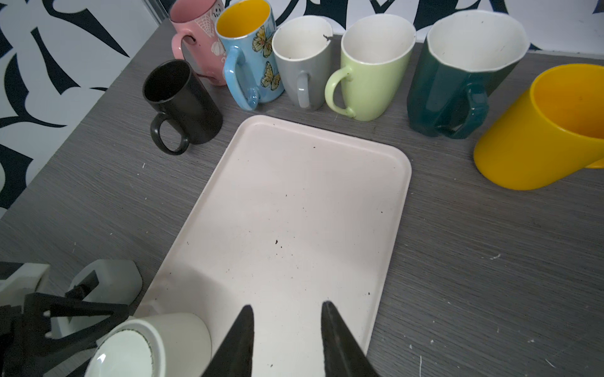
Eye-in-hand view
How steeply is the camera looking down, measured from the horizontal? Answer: Around 64°.
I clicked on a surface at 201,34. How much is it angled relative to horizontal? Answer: Around 89°.
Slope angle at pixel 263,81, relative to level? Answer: Around 87°.
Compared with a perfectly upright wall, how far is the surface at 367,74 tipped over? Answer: Around 1°.
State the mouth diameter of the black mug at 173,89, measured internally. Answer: Around 0.074 meters.
